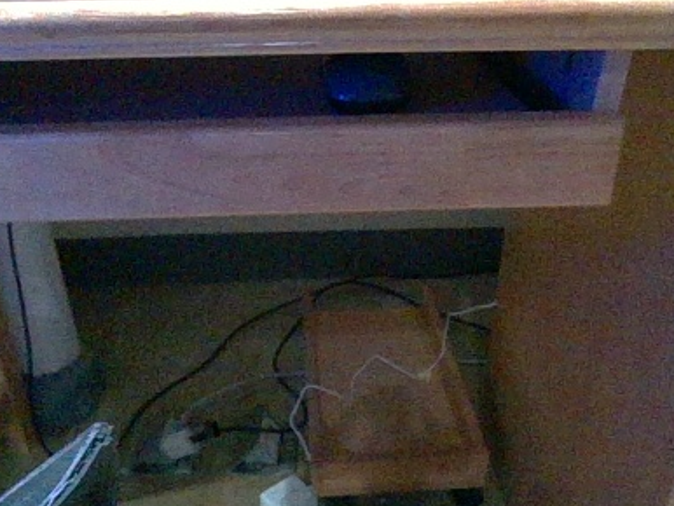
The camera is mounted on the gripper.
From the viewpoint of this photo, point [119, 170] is 35 centimetres away.
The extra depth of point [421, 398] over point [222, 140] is 65 centimetres.
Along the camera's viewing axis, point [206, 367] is 116 centimetres out.
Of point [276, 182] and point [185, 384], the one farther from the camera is point [185, 384].
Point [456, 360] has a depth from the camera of 111 centimetres.
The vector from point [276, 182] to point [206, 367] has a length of 86 centimetres.
